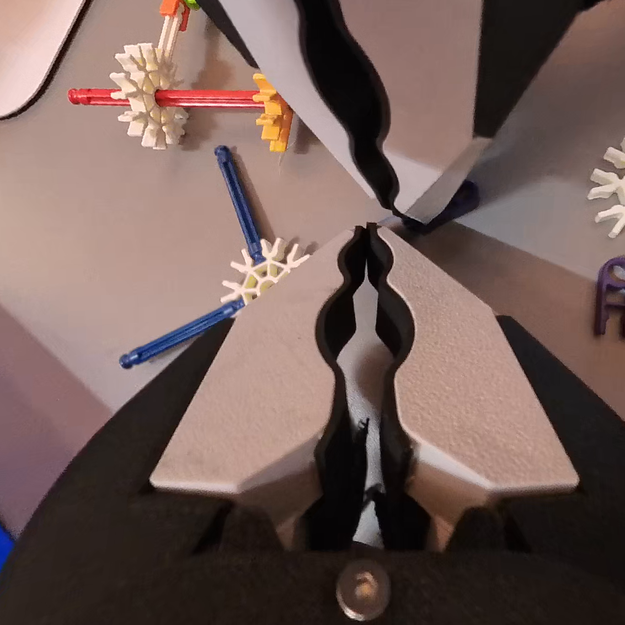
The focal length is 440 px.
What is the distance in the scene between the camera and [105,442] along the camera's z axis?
7.6 cm

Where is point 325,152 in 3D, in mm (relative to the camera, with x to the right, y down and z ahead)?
(6, -63, 169)

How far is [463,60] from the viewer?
65mm

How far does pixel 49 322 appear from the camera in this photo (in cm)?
21.2

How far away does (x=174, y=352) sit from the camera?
18.6 cm

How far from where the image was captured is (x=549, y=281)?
5.25 inches

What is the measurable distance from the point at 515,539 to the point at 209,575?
1.50 inches

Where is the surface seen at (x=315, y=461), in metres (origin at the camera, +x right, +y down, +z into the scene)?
(0.001, 0.023, 0.071)

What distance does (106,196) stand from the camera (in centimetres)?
20.8

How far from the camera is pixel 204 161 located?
190 millimetres

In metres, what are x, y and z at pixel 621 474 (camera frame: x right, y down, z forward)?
(0.045, 0.023, 0.061)

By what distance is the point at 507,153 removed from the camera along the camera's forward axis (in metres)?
0.141

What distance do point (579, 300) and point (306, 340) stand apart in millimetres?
93

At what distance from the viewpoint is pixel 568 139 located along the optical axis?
0.134 metres
